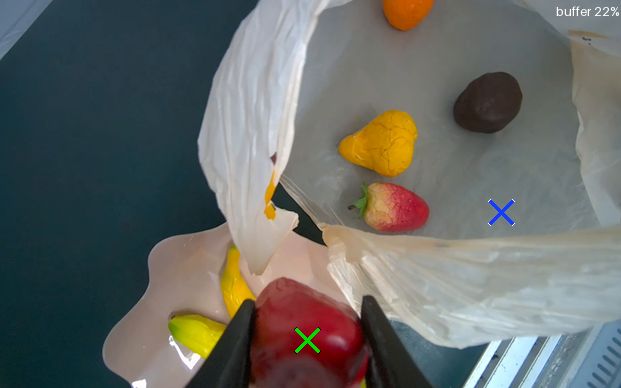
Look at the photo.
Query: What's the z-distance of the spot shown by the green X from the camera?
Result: As far as I can tell, the spot shown by the green X is 2.9 in from the camera.
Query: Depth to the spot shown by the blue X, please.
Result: Along the camera's viewing axis, the spot shown by the blue X is 10.9 in out.
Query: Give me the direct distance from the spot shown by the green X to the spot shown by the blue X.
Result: The direct distance between the spot shown by the green X and the spot shown by the blue X works out to 12.1 in.
